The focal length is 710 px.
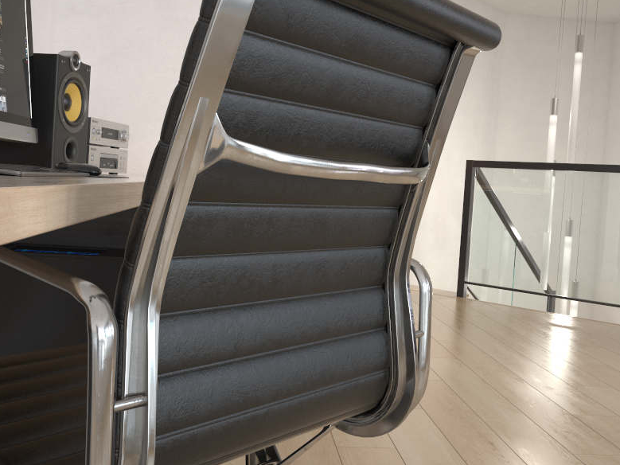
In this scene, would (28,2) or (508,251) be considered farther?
(508,251)

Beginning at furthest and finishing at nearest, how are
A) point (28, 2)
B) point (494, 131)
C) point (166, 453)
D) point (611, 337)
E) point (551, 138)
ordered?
point (494, 131)
point (551, 138)
point (611, 337)
point (28, 2)
point (166, 453)

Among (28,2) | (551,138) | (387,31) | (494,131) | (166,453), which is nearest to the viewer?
(166,453)

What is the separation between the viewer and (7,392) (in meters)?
0.93

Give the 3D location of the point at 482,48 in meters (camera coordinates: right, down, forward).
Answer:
(0.22, -0.24, 0.91)

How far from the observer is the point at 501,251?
5003 mm

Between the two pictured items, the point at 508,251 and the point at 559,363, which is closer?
the point at 559,363

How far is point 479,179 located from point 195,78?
4686 millimetres

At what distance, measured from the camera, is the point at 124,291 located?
0.65 metres

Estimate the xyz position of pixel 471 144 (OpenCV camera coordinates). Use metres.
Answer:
(1.64, -0.90, 7.16)

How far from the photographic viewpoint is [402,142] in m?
0.92

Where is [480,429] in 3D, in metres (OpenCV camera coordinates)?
(0.55, 0.64, 2.33)

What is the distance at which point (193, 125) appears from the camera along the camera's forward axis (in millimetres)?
629

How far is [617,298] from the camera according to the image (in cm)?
452

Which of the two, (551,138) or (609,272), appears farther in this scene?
(551,138)

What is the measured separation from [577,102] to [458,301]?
202 centimetres

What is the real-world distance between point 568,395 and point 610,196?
2.14m

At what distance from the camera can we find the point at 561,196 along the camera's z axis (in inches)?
186

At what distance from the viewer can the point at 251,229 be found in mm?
768

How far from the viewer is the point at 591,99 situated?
7.66 m

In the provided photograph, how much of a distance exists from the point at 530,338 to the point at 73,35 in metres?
2.75

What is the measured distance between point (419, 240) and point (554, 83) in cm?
257

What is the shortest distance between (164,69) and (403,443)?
1645mm
